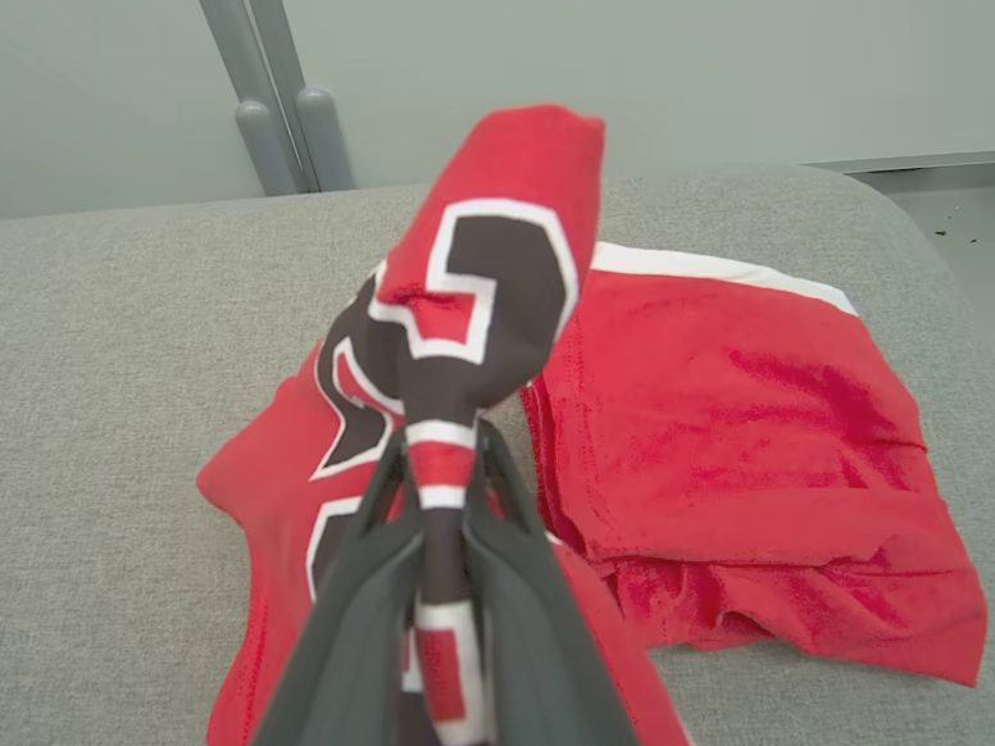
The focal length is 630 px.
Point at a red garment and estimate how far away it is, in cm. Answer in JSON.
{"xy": [743, 499], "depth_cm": 22.2}
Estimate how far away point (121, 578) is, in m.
0.271
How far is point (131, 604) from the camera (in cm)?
26.5
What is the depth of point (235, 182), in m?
0.699
